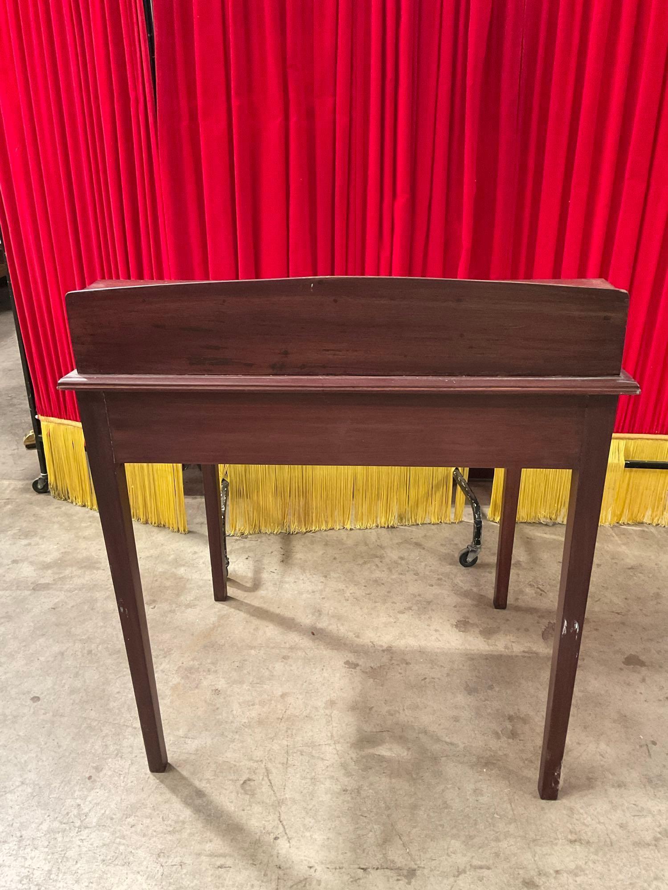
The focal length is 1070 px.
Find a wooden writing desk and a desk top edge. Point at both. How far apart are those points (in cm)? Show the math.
Wooden writing desk: at (352, 406), depth ≈ 175.0 cm
Desk top edge: at (352, 383), depth ≈ 170.6 cm
Difference in the image plane ≈ 3.5 cm
Depth difference = 175.0 - 170.6 = 4.4 cm
Distance = sqrt(difference in the image plane^2 + depth difference^2) = sqrt(3.5^2 + 4.4^2) = 5.6 cm
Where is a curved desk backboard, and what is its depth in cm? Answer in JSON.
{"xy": [352, 325], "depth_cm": 168.3}
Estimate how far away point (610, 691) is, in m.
2.334
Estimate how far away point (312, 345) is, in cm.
170.3
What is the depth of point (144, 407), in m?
1.774
